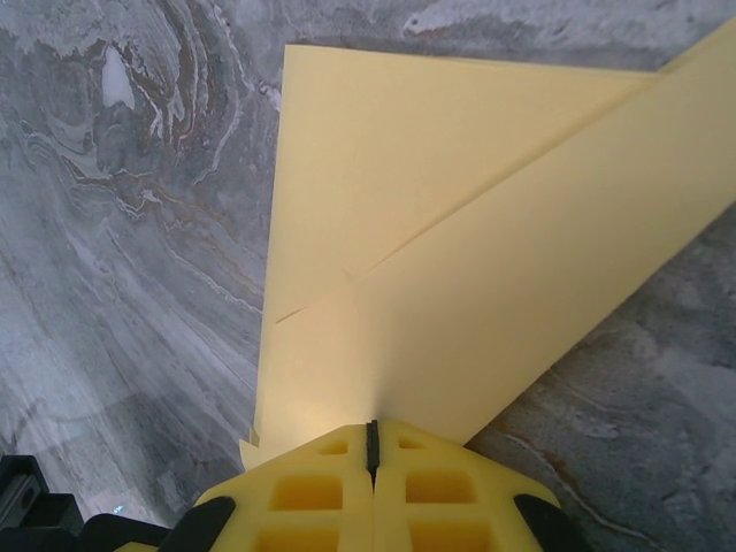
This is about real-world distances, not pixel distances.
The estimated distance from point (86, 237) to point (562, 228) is 0.18 meters.
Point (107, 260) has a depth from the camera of 0.17 meters.
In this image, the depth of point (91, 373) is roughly 0.21 meters.
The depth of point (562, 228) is 0.06 meters.
